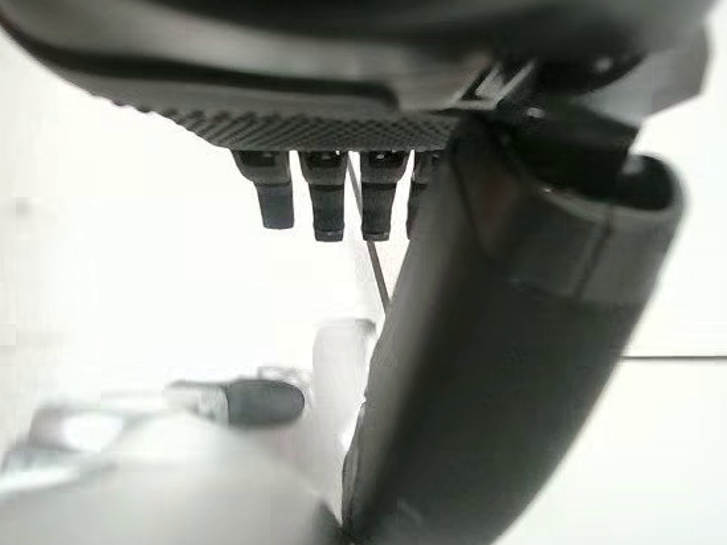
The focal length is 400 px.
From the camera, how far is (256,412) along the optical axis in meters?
0.595

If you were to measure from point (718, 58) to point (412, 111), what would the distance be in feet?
0.582

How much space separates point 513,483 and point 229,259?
62.8cm

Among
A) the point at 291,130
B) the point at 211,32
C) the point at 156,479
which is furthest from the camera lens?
the point at 156,479

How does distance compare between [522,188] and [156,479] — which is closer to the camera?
[522,188]

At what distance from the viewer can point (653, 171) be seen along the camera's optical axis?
0.054m

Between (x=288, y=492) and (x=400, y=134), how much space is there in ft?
0.345

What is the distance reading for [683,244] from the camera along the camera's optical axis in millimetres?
184

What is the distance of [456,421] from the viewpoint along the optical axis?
6.2 centimetres

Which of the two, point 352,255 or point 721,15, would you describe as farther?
point 352,255

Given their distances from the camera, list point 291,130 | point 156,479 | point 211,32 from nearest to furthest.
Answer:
point 211,32, point 291,130, point 156,479

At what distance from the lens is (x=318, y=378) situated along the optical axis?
0.644m

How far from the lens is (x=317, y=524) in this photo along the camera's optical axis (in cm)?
10.6

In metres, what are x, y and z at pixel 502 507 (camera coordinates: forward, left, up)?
(0.071, -0.025, -0.041)

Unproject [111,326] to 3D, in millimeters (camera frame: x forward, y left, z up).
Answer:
(575, 351, -75)

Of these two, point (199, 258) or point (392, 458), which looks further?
point (199, 258)

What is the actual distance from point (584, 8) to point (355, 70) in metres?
0.027

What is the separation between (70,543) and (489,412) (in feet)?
0.338

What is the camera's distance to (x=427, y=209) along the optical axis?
0.204 feet

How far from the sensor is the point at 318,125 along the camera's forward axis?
64 mm

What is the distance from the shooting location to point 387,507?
75mm

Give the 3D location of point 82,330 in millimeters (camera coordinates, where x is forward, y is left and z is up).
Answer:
(564, 384, -79)

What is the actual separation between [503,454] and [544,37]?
0.059m
